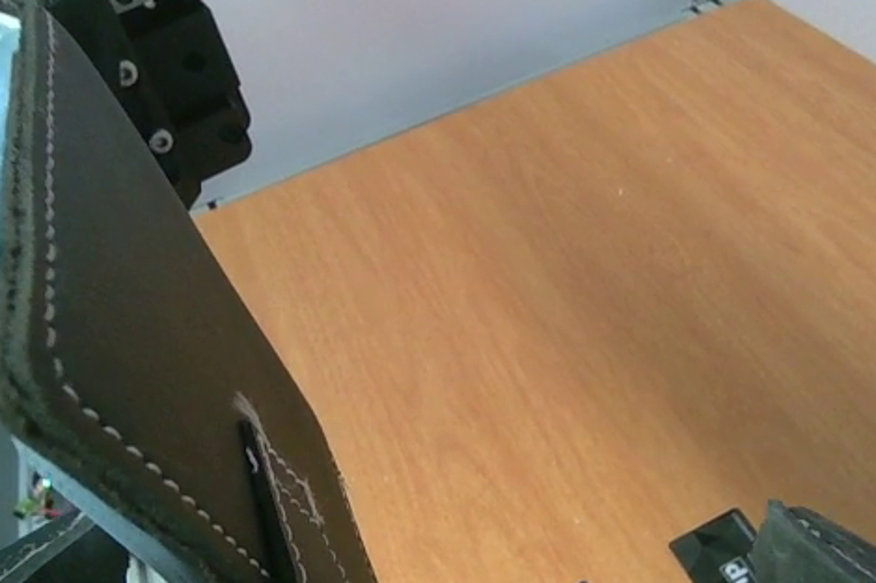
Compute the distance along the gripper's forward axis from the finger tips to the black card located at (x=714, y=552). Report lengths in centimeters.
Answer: 26.9 cm
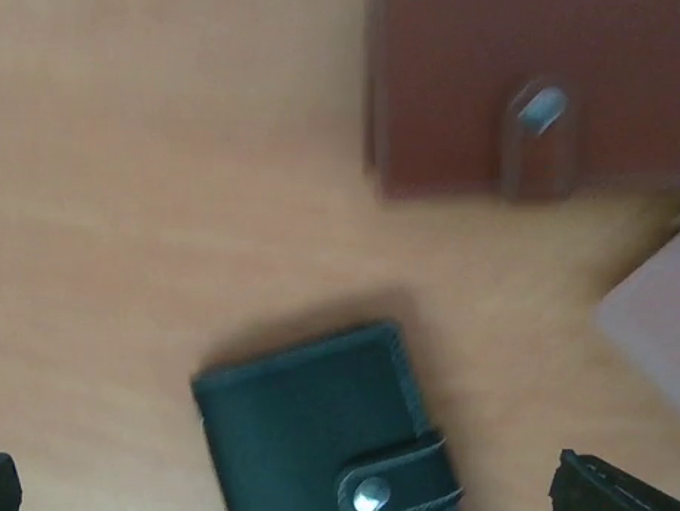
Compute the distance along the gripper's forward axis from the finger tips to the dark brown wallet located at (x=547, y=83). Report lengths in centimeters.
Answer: 11.8 cm
